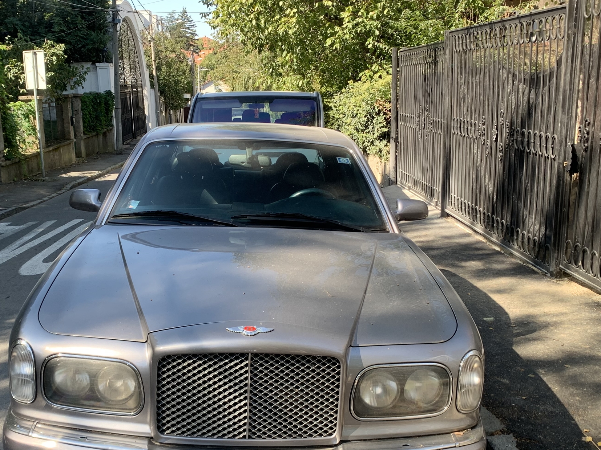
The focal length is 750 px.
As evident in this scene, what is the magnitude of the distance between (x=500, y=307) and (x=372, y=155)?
11.8 metres

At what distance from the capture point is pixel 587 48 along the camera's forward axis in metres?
6.75

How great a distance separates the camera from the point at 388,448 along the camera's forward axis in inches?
112

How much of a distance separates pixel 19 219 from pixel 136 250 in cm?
1042

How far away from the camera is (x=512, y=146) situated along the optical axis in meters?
8.41

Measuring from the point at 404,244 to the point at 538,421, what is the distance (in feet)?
3.99

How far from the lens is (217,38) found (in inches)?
977

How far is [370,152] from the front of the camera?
18007 mm

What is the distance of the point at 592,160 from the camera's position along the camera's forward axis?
6553 mm

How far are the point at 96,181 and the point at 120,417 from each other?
18466 mm

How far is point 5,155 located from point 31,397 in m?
17.8

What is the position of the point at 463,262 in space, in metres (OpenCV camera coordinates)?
(1.75, 0.41, 8.22)

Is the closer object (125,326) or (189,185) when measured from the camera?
(125,326)

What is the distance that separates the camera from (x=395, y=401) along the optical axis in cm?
290

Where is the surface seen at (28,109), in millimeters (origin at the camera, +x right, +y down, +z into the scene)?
(-7842, -3330, 21384)

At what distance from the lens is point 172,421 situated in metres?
2.80

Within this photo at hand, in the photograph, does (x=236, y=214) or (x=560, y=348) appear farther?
(x=560, y=348)

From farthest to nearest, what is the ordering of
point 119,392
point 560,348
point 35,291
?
1. point 560,348
2. point 35,291
3. point 119,392

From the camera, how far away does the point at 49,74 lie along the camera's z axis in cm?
2626

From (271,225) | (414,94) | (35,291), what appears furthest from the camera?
(414,94)

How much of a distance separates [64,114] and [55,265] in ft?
76.6

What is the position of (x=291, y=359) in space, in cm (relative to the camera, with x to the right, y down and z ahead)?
(-3, 51, 281)

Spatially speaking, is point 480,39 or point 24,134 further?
point 24,134
